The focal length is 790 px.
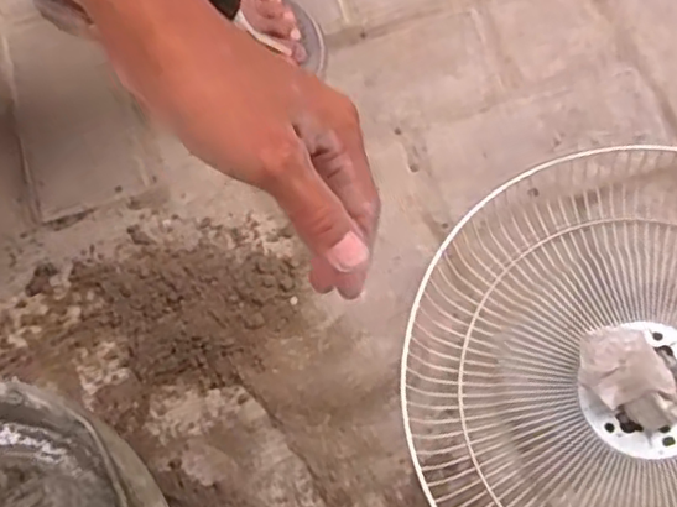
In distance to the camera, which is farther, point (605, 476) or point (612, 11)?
point (612, 11)

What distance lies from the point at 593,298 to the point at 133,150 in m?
0.403

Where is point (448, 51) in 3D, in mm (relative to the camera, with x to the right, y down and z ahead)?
(98, -179, 692)

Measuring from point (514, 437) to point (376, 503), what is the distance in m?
0.111

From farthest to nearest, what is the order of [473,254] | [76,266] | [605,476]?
[76,266], [473,254], [605,476]

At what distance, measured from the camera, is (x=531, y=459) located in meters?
0.561

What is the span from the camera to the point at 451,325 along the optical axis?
0.594 m

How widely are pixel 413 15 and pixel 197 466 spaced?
1.415 feet

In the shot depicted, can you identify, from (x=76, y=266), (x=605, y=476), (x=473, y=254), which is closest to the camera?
(x=605, y=476)

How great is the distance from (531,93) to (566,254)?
15.3 centimetres

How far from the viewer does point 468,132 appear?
658mm

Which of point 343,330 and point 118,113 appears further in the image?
point 118,113

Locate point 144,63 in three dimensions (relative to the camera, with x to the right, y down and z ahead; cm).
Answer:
(-7.4, -7.3, 31.4)

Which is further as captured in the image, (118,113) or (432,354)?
(118,113)

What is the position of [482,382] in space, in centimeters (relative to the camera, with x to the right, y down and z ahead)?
(10.8, 9.8, 58.5)

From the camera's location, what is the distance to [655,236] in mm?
598

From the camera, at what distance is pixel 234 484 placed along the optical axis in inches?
23.28

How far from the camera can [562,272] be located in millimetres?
601

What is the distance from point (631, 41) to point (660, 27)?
0.089ft

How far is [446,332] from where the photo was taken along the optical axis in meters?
0.592

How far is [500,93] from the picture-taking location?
66.9cm

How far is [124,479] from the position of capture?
0.445 metres

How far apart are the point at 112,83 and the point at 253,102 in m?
0.444
